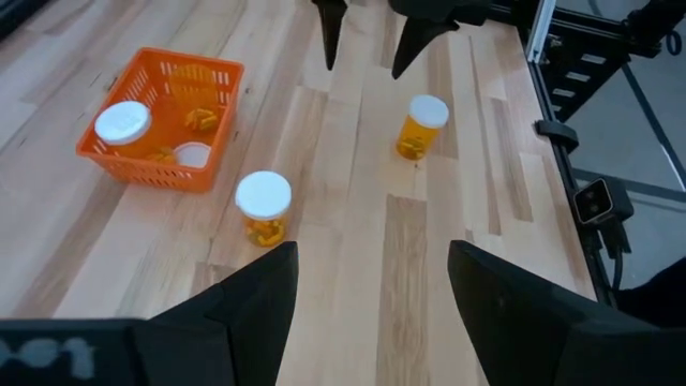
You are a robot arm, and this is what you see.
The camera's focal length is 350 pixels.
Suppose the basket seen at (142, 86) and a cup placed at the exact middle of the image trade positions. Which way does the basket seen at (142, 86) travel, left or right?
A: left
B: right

B: right

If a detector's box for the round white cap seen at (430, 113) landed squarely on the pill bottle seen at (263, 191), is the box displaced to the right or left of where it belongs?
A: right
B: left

B: left

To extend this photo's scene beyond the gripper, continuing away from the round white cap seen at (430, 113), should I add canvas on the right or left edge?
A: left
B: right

A: left

